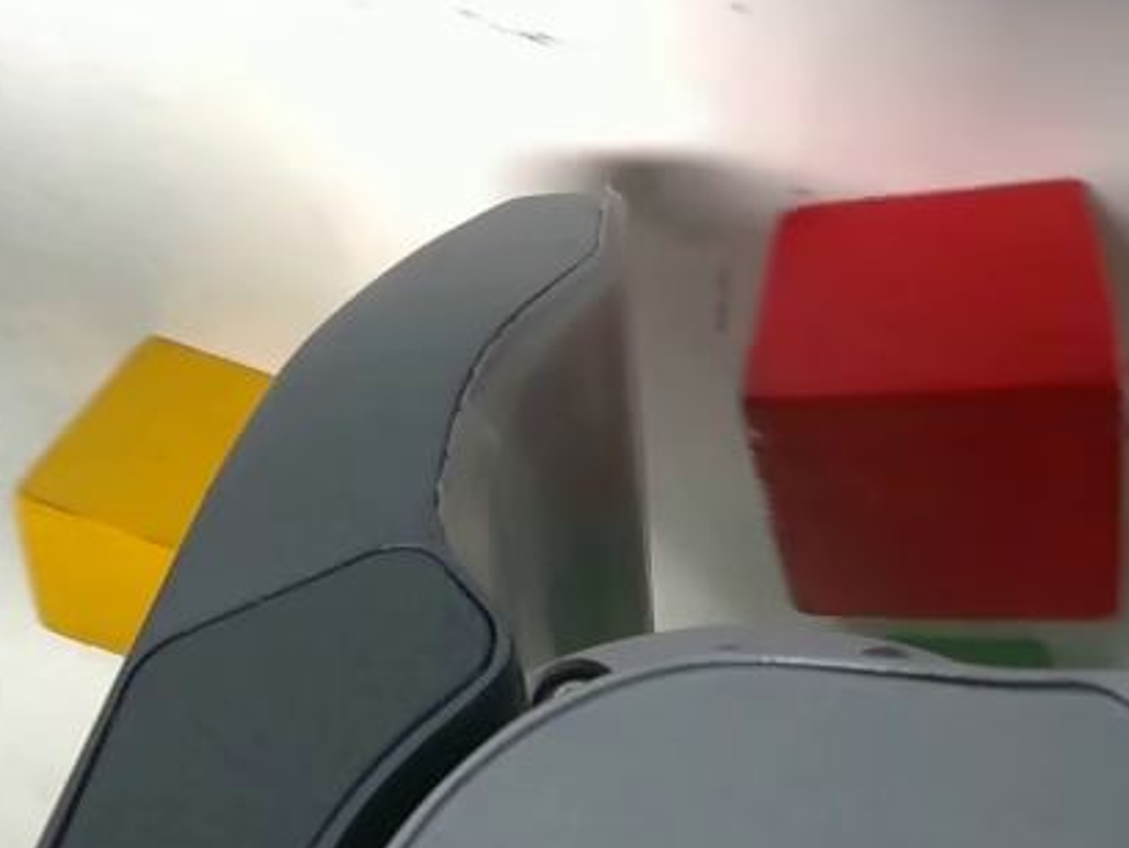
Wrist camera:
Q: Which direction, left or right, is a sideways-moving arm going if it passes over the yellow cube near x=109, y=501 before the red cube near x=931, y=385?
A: right
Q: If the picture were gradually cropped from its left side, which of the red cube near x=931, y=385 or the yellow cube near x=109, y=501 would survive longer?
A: the red cube
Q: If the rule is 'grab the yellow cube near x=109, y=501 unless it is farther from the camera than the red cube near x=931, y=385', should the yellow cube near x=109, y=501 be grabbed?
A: no
